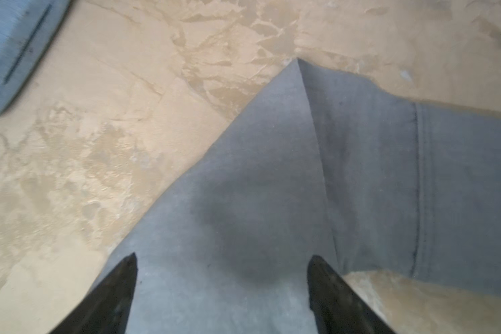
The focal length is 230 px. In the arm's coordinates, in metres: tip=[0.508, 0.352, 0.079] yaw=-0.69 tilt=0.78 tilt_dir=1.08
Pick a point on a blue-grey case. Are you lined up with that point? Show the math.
Blue-grey case: at (1, 39)
Where the gripper would land if lowered vertically: (232, 257)
Offset right in the picture ≈ -0.184 m
Offset up in the picture ≈ 0.152 m
Picture right, in the arm's axes = (cos(yaw), sin(yaw)) = (cos(-0.69), sin(-0.69)) = (0.771, -0.637)
Picture up, in the arm's axes = (-sin(yaw), cos(yaw)) = (0.637, 0.771)
Move = offset right × picture right + offset up × picture up = -0.184 × (0.771, -0.637) + 0.152 × (0.637, 0.771) = (-0.045, 0.234) m
Goal = tip + move = (0.508, 0.352) + (-0.045, 0.234) = (0.463, 0.586) m
Distance to move = √((-0.045)² + 0.234²) = 0.238 m
Lined up (within 0.02 m)? 0.238 ≥ 0.02, so no
